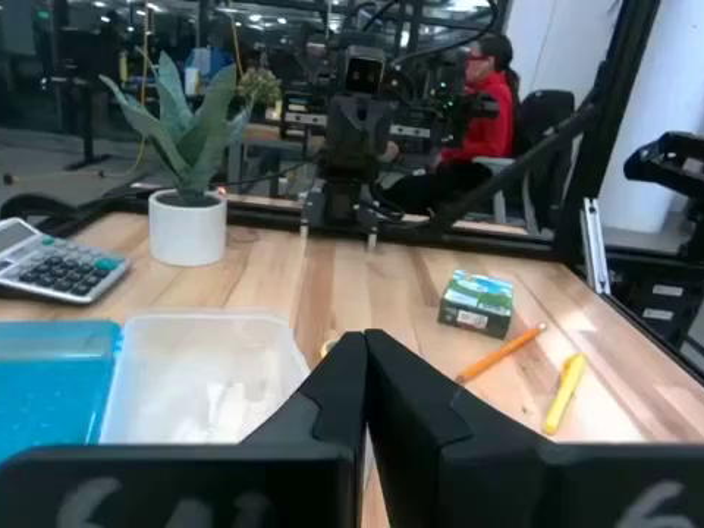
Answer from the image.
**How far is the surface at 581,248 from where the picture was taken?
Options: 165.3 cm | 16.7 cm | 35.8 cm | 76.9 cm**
76.9 cm

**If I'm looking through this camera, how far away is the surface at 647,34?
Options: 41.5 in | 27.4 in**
27.4 in

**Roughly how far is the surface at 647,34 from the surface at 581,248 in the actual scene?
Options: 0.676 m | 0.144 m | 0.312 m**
0.312 m

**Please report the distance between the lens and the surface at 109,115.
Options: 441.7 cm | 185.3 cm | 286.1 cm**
441.7 cm

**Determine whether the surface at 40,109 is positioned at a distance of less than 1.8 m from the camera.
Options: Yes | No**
No

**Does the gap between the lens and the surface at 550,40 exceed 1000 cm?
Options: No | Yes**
No

